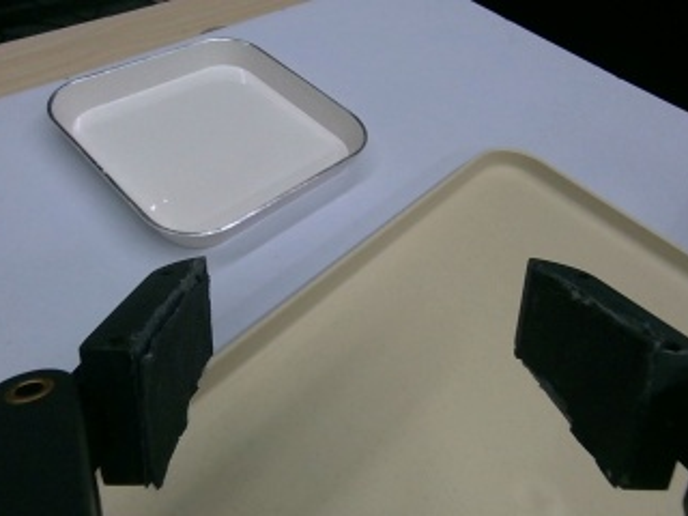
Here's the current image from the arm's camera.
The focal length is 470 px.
### How much is the distance from the tray located at x=471, y=323 to pixel x=18, y=345?
21.6 cm

### Along the viewing direction, how far away is the tray located at x=471, y=323?
24.6 cm

### In this image, which is closer: pixel x=639, y=446 or pixel x=18, y=345?
pixel x=639, y=446

### Which one is deeper in the image, pixel x=474, y=362 or pixel x=684, y=155?
pixel x=684, y=155

